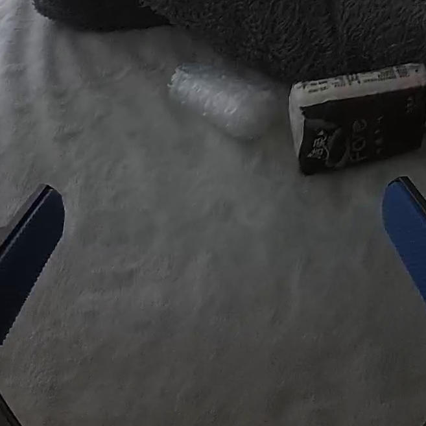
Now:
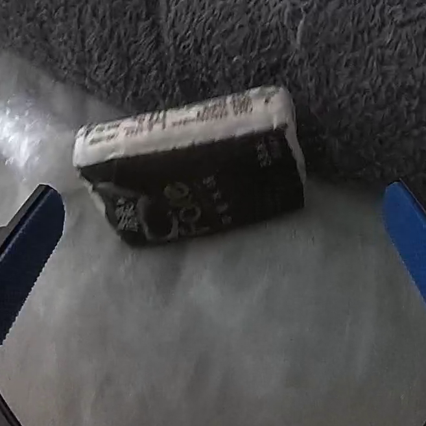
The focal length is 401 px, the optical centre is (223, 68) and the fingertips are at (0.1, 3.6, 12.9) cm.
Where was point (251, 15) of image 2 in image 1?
[401, 19]
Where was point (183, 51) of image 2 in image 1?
[354, 38]
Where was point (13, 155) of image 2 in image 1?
[218, 108]
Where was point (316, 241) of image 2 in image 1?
out of view
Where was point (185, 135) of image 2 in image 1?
[373, 88]
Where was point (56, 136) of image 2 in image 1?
[257, 93]
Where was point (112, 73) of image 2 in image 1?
[294, 51]
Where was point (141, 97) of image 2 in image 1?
[316, 69]
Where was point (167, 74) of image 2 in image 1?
[339, 53]
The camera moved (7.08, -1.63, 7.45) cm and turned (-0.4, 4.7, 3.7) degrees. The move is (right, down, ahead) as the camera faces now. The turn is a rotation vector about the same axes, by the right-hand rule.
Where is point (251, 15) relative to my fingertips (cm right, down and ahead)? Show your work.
In image 1: (401, 19)
Lens distortion: too large to triangulate
Depth ≈ 14.0 cm
Right of the camera = (x − centre x) × depth / focal length = (251 − 223) × 14.0 / 401 = 1.0 cm
Down from the camera = (y − centre y) × depth / focal length = (15 − 68) × 14.0 / 401 = -1.9 cm
Offset = (right, down, depth) − fingertips = (1.0, -1.9, 14.0) − (0.1, 3.6, 12.9) = (0.9, -5.5, 1.1) cm
Between the fingers? no
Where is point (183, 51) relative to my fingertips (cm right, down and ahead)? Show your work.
In image 1: (354, 38)
Lens distortion: small
Without the rotation = (354, 38) rotated by (0.4, -4.7, -3.7) degrees = (316, 29)
Parallax in x = 316 − 183 = 133 px
Pixels from centre = 316 − 223 = 93 px
Depth = (focal length × move right − pixels from centre × move ahead) / parallax = (401 × 7.08 − 93 × 7.45) / 133 = (2839.08 − 692.85) / 133 = 2146.23 / 133 = 16.1 cm
Right of the camera = (x − centre x) × depth / focal length = (183 − 223) × 16.1 / 401 = -1.6 cm
Down from the camera = (y − centre y) × depth / focal length = (51 − 68) × 16.1 / 401 = -0.7 cm
Offset = (right, down, depth) − fingertips = (-1.6, -0.7, 16.1) − (0.1, 3.6, 12.9) = (-1.7, -4.3, 3.2) cm
Between the fingers? no
